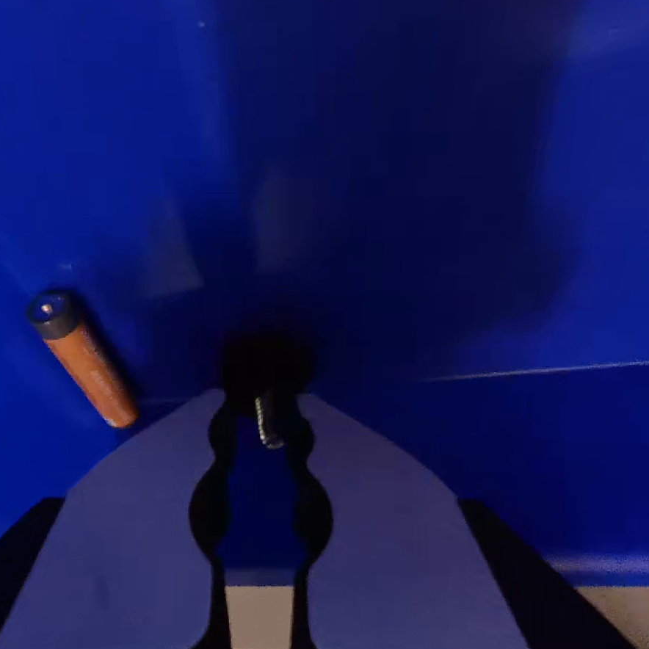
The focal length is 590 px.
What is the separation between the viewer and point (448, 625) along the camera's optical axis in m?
0.069

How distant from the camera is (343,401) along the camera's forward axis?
0.509ft

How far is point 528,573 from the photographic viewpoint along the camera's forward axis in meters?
0.079

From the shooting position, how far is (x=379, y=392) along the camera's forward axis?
0.154 m

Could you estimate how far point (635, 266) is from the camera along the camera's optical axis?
4.99 inches

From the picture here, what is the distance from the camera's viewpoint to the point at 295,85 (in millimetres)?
101

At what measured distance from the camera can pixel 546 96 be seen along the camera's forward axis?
0.103 metres

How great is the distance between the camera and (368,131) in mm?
106

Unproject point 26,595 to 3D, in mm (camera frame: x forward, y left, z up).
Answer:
(67, 39, -35)

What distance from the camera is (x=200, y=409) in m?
0.114

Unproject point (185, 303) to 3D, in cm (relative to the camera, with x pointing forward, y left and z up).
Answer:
(13.4, 3.2, 0.3)
